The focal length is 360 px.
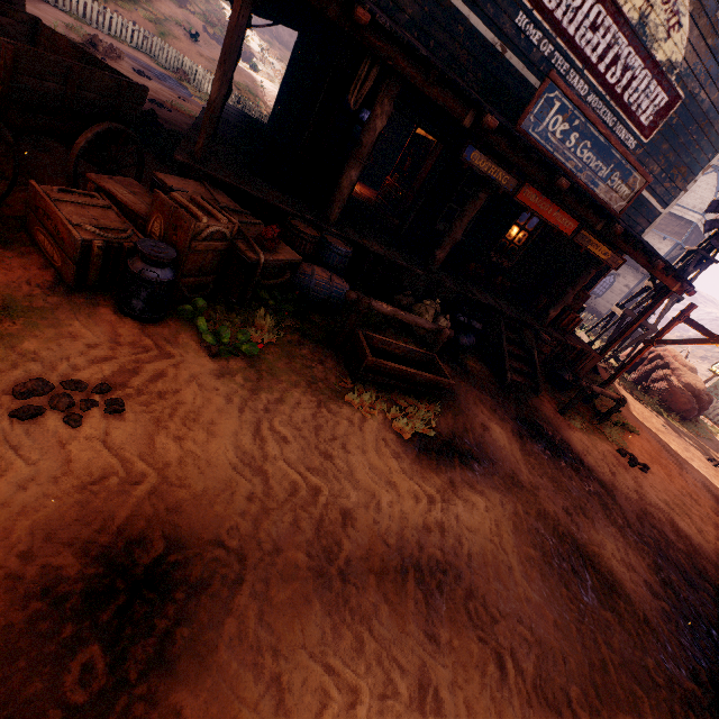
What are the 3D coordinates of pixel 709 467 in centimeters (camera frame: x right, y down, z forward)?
(1107, 343, 1137)

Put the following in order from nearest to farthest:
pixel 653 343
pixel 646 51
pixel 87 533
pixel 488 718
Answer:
pixel 87 533 → pixel 488 718 → pixel 646 51 → pixel 653 343

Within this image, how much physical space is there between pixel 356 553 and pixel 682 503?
8.48m

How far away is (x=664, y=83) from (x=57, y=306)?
40.3 feet

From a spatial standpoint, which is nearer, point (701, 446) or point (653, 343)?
point (653, 343)

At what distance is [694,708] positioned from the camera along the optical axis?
11.5 feet

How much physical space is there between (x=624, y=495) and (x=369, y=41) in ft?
27.3

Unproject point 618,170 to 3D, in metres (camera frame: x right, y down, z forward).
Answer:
(5.05, -3.69, 7.02)

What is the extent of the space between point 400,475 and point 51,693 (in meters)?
2.94

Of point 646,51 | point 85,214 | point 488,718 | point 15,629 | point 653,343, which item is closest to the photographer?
point 15,629

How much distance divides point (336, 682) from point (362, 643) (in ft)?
0.96

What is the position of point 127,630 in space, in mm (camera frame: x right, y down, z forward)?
(-1245, 1456, 1929)

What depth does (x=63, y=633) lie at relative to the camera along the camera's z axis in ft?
5.92

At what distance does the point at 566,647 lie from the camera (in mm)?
3297

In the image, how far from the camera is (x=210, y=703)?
1878mm

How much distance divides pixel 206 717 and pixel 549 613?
3184 millimetres

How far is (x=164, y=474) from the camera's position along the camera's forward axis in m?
2.66

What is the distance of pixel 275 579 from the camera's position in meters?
2.49

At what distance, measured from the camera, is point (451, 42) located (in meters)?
6.70

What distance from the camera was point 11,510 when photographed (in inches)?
81.5

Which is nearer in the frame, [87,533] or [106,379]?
[87,533]

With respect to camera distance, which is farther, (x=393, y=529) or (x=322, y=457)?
(x=322, y=457)

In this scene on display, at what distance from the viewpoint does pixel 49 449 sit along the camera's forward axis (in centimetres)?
242
